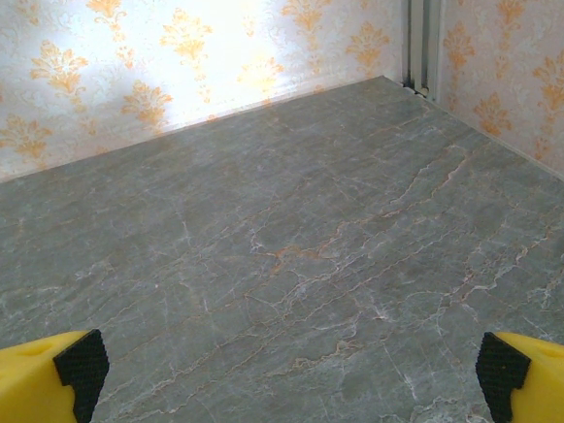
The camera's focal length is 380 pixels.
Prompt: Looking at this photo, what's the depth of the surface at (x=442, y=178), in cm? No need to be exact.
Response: 30 cm.

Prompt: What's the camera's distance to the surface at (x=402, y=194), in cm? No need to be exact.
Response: 29 cm.

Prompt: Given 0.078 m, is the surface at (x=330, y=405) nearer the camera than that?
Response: Nope.

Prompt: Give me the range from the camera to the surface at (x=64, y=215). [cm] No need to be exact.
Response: 35 cm.

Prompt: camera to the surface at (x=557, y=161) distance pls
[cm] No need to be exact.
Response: 35 cm.

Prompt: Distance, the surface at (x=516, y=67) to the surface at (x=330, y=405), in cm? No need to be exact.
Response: 36 cm.

